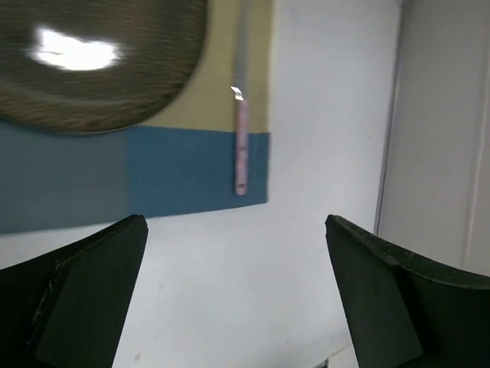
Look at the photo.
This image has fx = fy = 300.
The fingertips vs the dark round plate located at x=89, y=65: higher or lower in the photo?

The fingertips are lower in the photo.

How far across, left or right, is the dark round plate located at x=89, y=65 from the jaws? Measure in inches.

For the dark round plate located at x=89, y=65: 5.1 inches left.

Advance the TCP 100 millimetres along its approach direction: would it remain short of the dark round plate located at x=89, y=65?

yep

